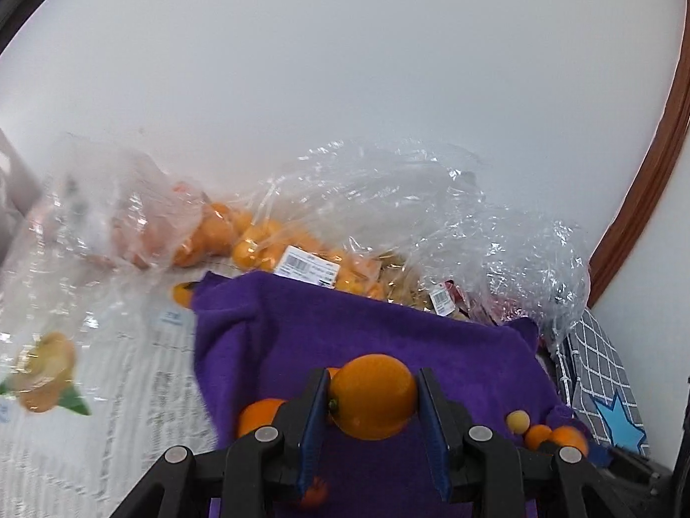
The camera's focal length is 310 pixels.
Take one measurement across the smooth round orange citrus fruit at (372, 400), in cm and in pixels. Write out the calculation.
Actual size ≈ 3.2 cm
Edges: (371, 354), (374, 440)
Size in the image = √((374 - 371)² + (440 - 354)²) = 86 px
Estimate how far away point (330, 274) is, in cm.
30.1
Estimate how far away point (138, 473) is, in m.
0.113
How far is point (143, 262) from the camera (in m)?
0.195
